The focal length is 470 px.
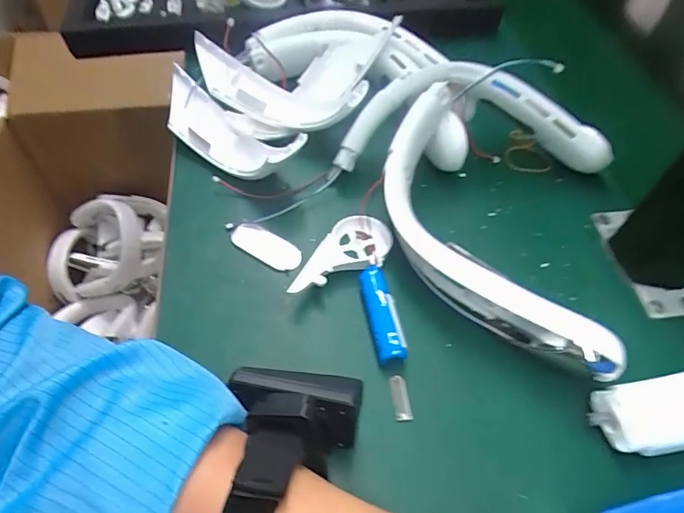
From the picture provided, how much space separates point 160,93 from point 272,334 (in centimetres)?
82.7

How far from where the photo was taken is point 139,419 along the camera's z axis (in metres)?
0.208

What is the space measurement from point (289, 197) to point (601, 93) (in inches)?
14.43

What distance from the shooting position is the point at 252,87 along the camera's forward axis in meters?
0.499

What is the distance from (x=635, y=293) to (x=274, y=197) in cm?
30.0

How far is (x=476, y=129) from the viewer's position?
46.6 centimetres

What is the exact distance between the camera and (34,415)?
0.207 m

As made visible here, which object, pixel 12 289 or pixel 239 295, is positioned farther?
pixel 239 295

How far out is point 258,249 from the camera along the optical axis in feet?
1.192

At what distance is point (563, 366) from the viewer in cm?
28.6

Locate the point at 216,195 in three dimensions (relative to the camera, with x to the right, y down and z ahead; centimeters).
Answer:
(-11.1, -5.4, 41.2)

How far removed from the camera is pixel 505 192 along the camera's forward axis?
0.428m

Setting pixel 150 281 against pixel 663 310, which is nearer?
pixel 663 310

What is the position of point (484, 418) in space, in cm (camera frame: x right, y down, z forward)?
(9.6, 10.9, 31.5)

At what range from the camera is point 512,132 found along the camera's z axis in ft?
1.578

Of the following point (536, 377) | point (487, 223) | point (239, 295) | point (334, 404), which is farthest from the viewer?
point (487, 223)

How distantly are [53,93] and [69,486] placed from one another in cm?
120.7

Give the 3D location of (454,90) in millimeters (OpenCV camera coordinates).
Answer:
(94, -139, 390)

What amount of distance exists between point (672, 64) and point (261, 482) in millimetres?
600

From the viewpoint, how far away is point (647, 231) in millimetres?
347

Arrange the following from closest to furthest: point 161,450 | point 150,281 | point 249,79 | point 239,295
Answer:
1. point 161,450
2. point 239,295
3. point 249,79
4. point 150,281

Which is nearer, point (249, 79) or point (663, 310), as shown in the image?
point (663, 310)

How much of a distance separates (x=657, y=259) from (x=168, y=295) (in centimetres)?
36.7
